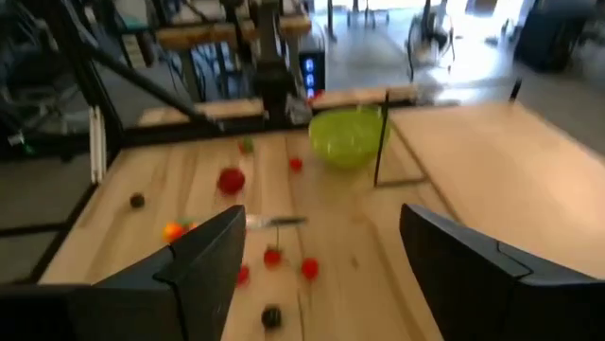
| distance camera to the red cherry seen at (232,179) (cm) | 54 |
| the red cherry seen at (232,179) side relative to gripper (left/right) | left |
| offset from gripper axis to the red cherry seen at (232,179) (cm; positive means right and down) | (-13, 15) |
